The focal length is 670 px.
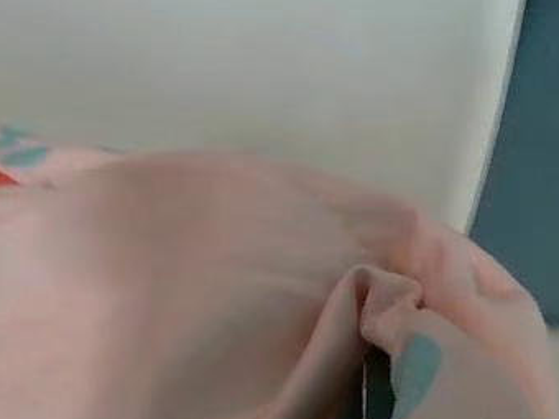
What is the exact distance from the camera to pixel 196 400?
10.2cm

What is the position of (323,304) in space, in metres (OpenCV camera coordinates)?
(0.008, 0.017, 0.115)

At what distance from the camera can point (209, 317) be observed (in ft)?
0.371

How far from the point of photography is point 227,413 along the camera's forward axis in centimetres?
9.9

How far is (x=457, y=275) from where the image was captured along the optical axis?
10.9cm

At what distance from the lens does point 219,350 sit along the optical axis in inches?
4.22

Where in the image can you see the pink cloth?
(395, 355)

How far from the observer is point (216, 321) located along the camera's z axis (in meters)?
0.112

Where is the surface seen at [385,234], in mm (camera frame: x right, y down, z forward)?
(20, 5, 126)

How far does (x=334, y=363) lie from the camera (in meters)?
0.094

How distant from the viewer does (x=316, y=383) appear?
93 millimetres
